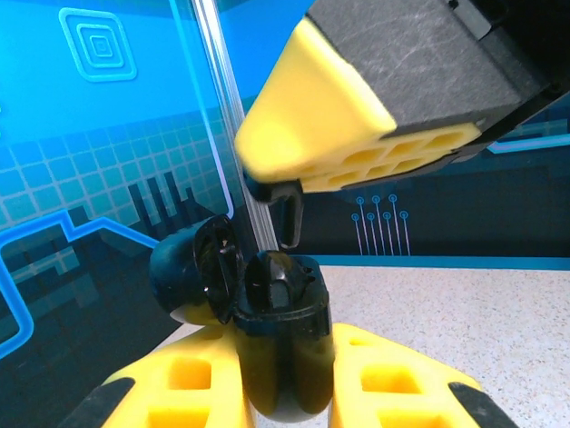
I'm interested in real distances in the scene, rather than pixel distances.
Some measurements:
The distance from the spot at pixel (x=535, y=67) to the spot at pixel (x=542, y=143) is 63 centimeters.
The z-distance from the camera to the spot at pixel (x=290, y=151) is 9 centimeters.
The camera sees the spot at pixel (x=542, y=143) at a depth of 59 centimeters.
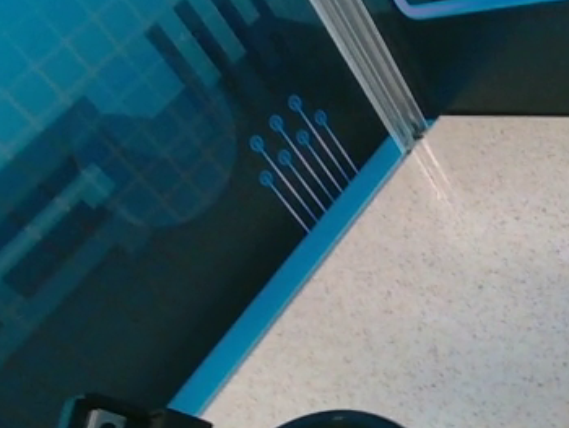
The distance from the spot at pixel (x=369, y=77) to the spot at pixel (x=158, y=62) is 28 centimeters.
The z-distance from the camera to the spot at pixel (x=112, y=393) is 71 centimeters.
The camera sees the spot at pixel (x=96, y=186) at a depth of 68 centimeters.
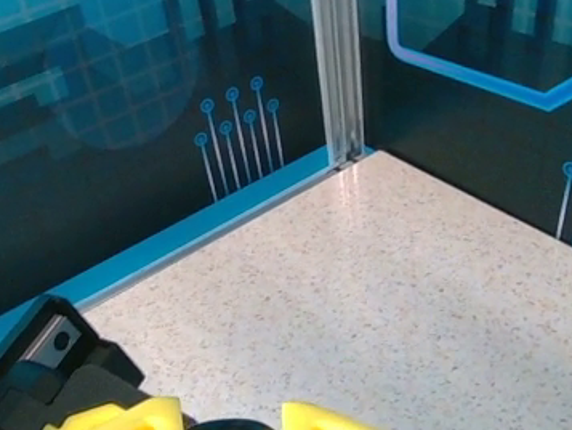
The distance from the spot at pixel (x=460, y=278) to the spot at pixel (x=305, y=408) is 60 centimeters.
The z-distance from the camera to the spot at pixel (x=111, y=201) is 74 centimeters.
The camera sees the spot at pixel (x=537, y=427) at a depth of 52 centimeters.
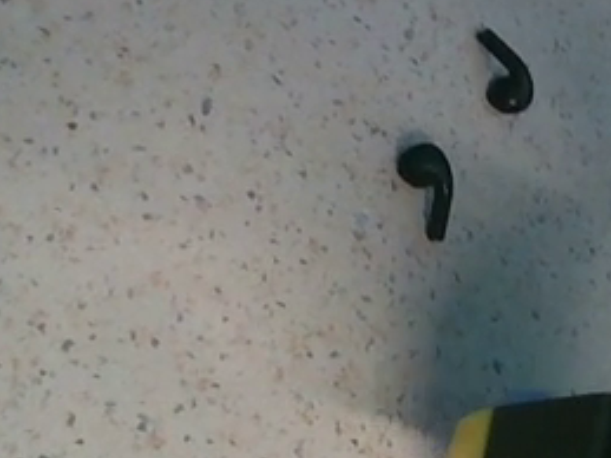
The distance from the spot at pixel (x=369, y=348) to the spot at pixel (x=253, y=86) is 9 centimeters.
The z-distance from the camera to the spot at pixel (x=253, y=86) is 28 centimeters.
The camera sees the spot at pixel (x=369, y=348) at a depth of 29 centimeters.
